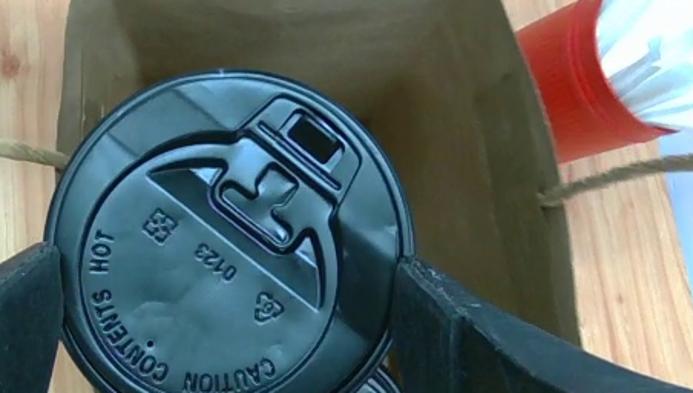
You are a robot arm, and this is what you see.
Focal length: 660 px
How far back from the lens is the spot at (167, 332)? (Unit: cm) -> 14.2 centimetres
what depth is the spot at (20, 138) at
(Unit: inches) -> 14.6 inches
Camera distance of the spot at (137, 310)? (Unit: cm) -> 14.1 centimetres
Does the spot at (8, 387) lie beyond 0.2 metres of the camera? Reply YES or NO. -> NO
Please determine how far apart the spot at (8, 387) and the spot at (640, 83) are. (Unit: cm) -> 37.7 centimetres
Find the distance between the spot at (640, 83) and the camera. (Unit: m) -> 0.396 metres
